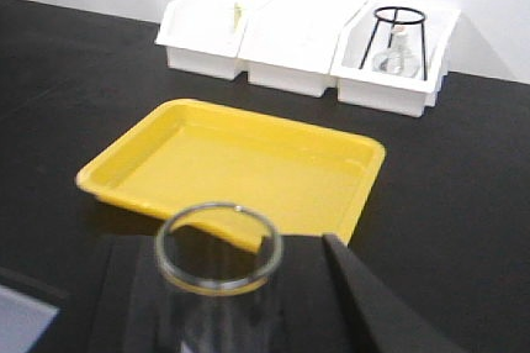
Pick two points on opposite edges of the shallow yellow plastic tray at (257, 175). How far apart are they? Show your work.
Real size ~ 33.0 cm
Endpoints: (111, 145), (366, 198)
Apparent size = sqrt((366 - 111)**2 + (198 - 145)**2) = 260 px
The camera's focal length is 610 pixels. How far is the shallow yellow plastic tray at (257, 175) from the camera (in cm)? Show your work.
Depth = focal length * real size / apparent size = 610 * 33.0 / 260 = 77.4 cm
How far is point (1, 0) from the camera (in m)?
1.48
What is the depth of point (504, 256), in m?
0.65
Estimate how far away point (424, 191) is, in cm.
75.9
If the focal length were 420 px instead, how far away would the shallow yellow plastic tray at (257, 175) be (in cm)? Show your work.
Depth = focal length * real size / apparent size = 420 * 33.0 / 260 = 53.3 cm
